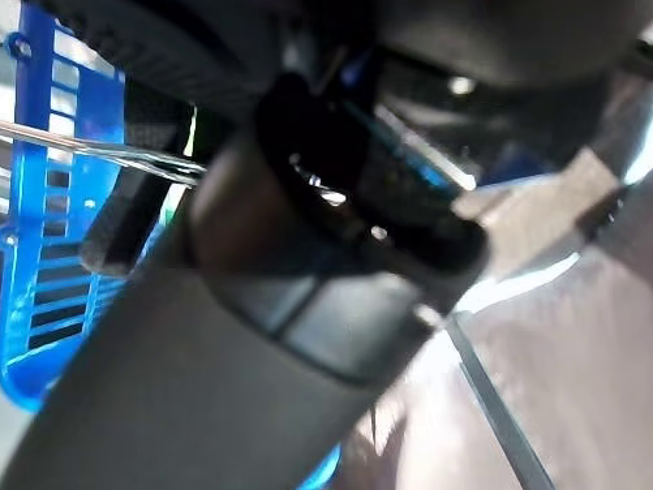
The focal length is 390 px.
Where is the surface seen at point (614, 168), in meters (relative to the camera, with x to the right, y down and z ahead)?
(0.424, -0.111, 0.611)

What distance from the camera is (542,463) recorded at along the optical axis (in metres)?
0.608

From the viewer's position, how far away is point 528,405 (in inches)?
25.71

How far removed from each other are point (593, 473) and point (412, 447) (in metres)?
0.314

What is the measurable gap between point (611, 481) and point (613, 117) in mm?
499

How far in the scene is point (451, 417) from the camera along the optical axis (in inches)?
30.53

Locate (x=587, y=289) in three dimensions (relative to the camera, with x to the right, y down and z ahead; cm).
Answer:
(44.1, 7.8, 68.9)

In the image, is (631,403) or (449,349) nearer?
(631,403)

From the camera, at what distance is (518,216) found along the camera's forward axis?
0.641 meters

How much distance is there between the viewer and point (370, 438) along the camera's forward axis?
88.7 cm

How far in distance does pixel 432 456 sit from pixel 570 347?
332 mm

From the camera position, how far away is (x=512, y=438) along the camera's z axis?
0.650m

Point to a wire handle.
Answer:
(28, 134)

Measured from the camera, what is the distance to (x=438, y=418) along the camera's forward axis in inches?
30.91

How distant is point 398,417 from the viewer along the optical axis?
2.702ft

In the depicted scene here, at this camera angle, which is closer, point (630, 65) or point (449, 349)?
point (630, 65)

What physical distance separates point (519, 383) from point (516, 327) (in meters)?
0.099

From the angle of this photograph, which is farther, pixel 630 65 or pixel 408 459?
pixel 408 459
